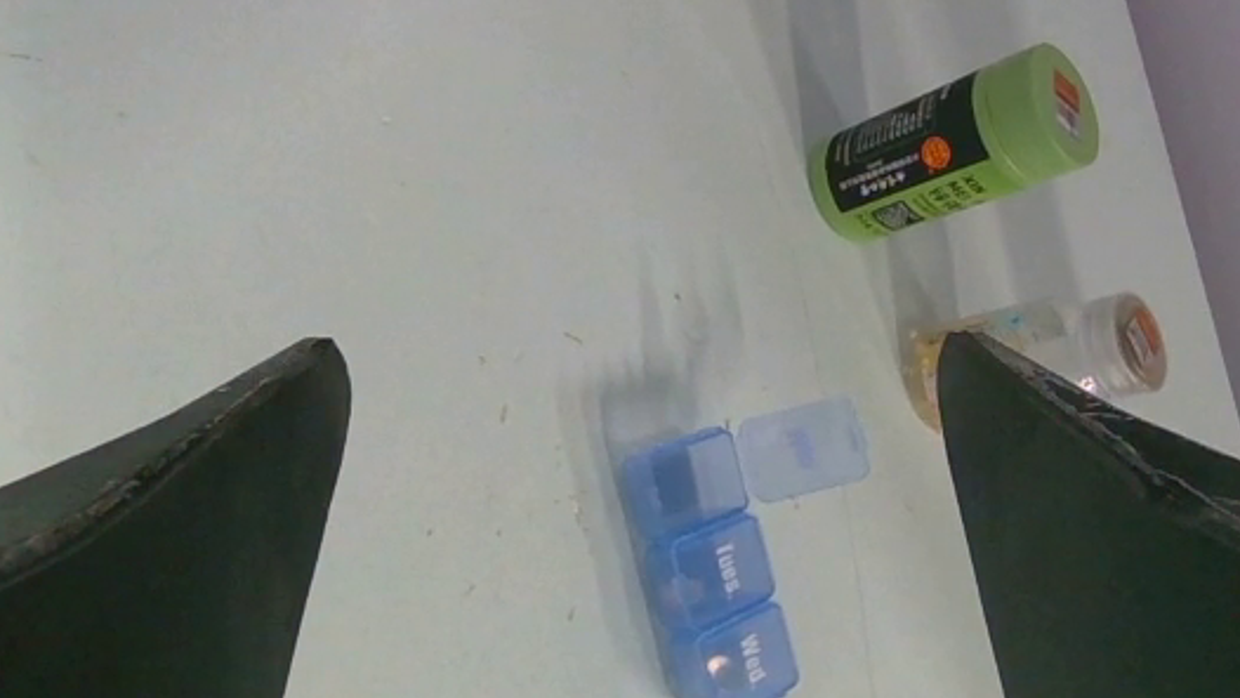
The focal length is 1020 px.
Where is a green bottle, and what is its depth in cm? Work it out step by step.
Position in the image: (996, 130)
Edge pixels: (822, 208), (1088, 94)
Size in the image = sqrt((1088 - 822)**2 + (208 - 94)**2) = 289 px
Real size ~ 11.3 cm
Depth = focal length * real size / size in the image = 1020 * 11.3 / 289 = 39.9 cm
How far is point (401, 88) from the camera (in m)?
0.313
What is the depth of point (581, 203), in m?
0.349
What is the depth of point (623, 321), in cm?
34.6
